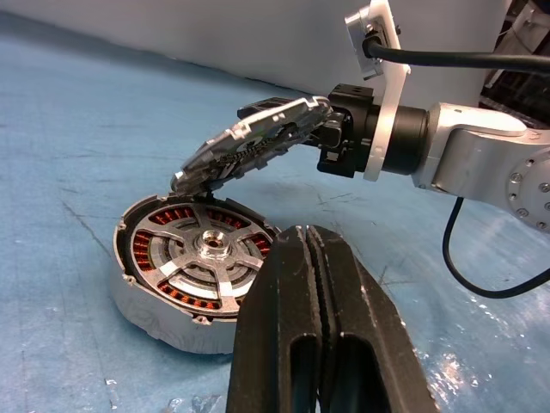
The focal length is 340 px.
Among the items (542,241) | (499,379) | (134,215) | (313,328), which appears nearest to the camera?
(313,328)

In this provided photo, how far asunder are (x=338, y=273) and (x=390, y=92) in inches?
6.87

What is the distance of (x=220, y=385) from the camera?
0.15 m

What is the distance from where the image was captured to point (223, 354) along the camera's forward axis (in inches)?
6.55

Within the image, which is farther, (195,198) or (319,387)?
(195,198)

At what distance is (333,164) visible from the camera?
0.23 meters

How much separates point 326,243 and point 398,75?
6.52 inches

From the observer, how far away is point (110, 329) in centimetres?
15.6

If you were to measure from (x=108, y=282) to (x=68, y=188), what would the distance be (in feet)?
0.28

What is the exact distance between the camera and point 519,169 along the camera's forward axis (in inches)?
7.79

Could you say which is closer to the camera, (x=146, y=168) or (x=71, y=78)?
(x=146, y=168)

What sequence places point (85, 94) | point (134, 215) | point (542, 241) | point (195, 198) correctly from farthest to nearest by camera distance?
point (542, 241)
point (85, 94)
point (195, 198)
point (134, 215)

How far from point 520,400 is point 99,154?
0.35 meters

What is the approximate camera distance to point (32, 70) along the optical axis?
345 millimetres

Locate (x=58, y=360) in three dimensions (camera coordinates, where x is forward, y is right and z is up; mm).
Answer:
(138, -89, -63)

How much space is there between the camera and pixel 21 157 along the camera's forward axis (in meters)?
0.23

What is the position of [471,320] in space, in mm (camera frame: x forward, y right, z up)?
(265, 159, -90)

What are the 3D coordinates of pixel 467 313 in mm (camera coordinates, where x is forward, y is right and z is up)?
(271, 159, -86)

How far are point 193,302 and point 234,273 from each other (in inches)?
1.09

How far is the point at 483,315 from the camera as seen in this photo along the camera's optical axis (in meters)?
0.28

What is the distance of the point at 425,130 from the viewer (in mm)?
220
